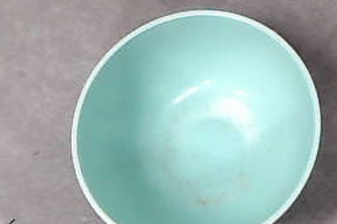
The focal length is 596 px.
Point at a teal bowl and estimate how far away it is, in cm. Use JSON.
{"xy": [195, 130], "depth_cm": 33.6}
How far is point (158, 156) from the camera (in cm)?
33.9
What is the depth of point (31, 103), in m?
0.380
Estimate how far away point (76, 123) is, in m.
0.298
